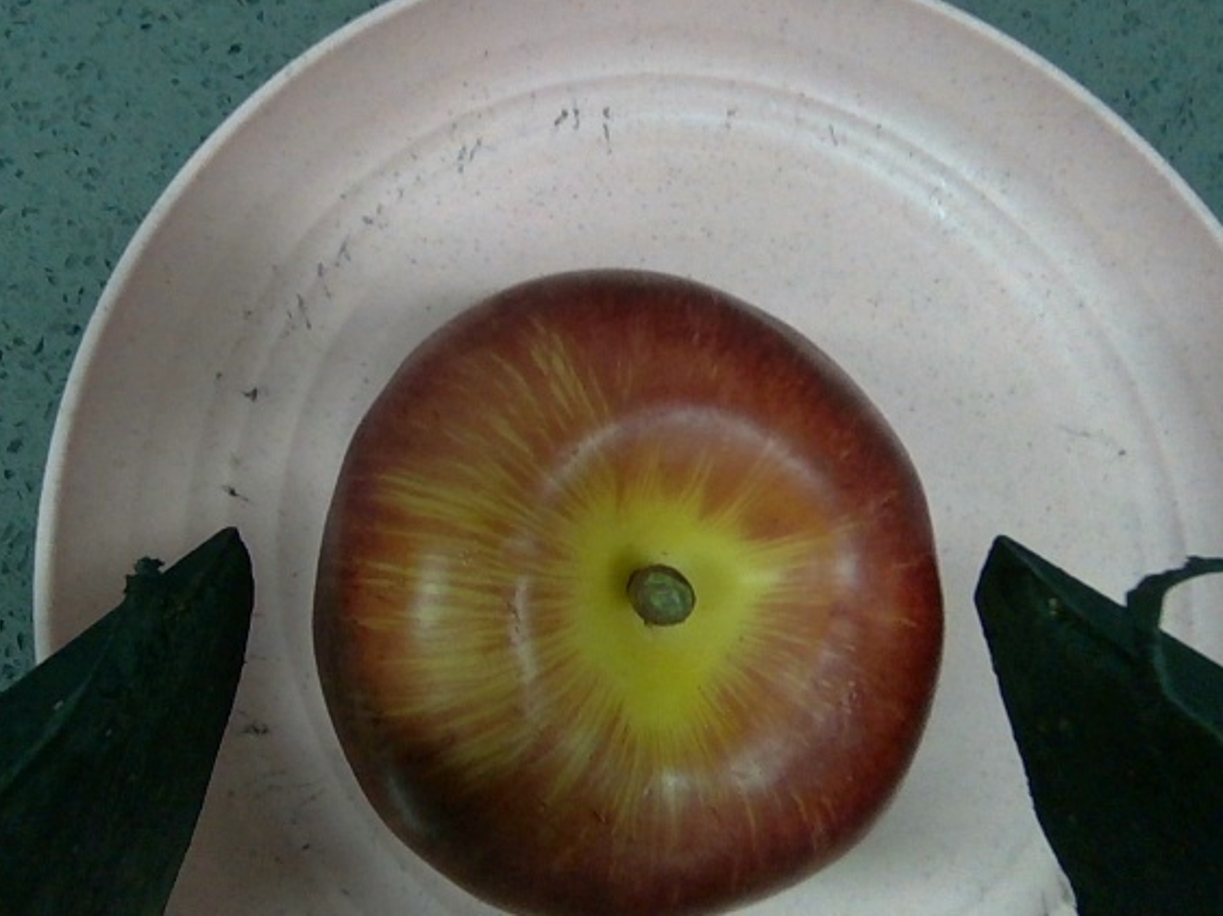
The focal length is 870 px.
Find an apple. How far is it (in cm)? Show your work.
Location: (629, 599)
Endpoints: (316, 592), (939, 592)
Size in the image = 939 − 316 = 623 px
Actual size ≈ 6.8 cm
Distance from the camera = focal length × actual size / size in the image = 870 × 6.8 / 623 = 9.5 cm
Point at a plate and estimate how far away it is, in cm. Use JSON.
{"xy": [775, 127], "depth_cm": 18.0}
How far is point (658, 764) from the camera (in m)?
0.087
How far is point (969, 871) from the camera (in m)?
0.150
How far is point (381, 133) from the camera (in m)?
0.161
